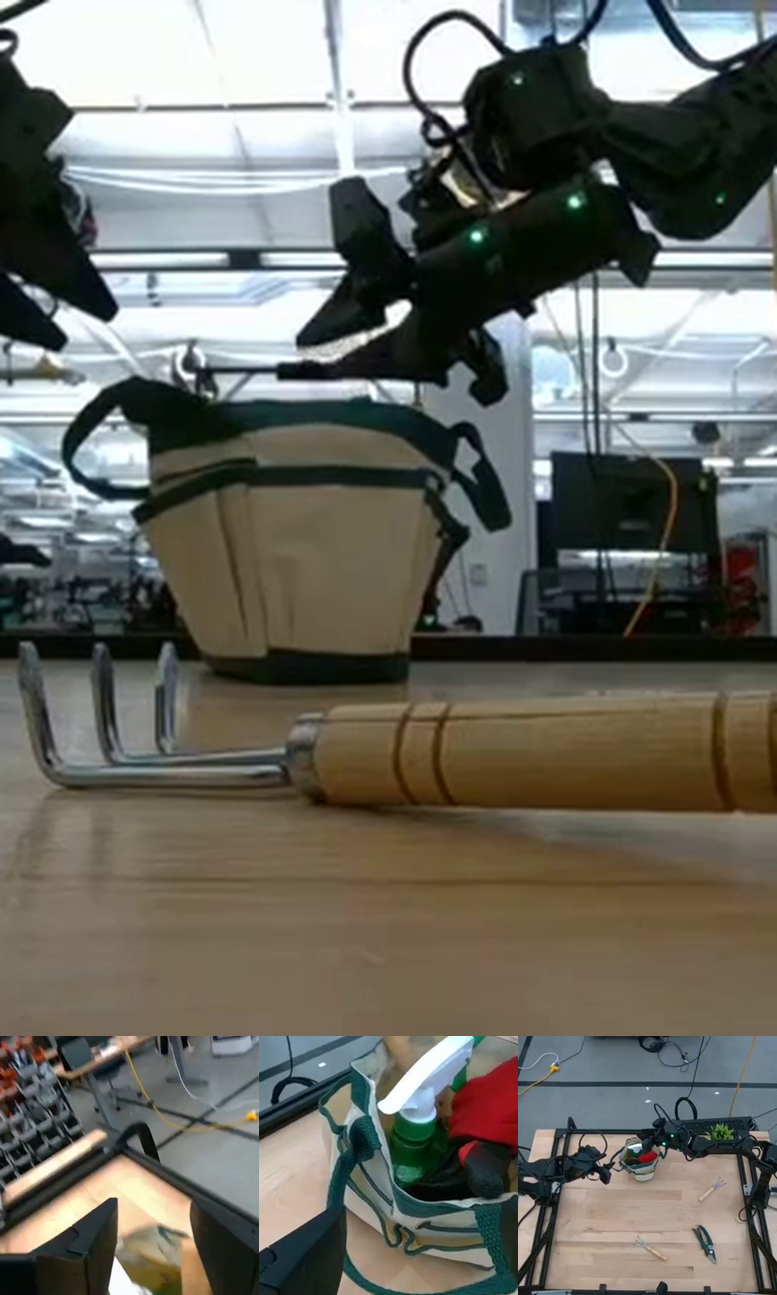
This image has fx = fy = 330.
the red-black glove seen at (x=500, y=1112) camera depth = 23.0cm
less depth (the wooden handle seen at (x=396, y=1038) vs the surface at (x=473, y=1281)) = the wooden handle seen at (x=396, y=1038)
the green spray bottle seen at (x=420, y=1091) observed depth = 21.9cm
the surface at (x=424, y=1140) depth from viewpoint = 24.9cm
distance from camera to the surface at (x=333, y=1285) = 9.1cm
the surface at (x=429, y=1228)-to-surface at (x=508, y=1091) depth gap = 3.8cm
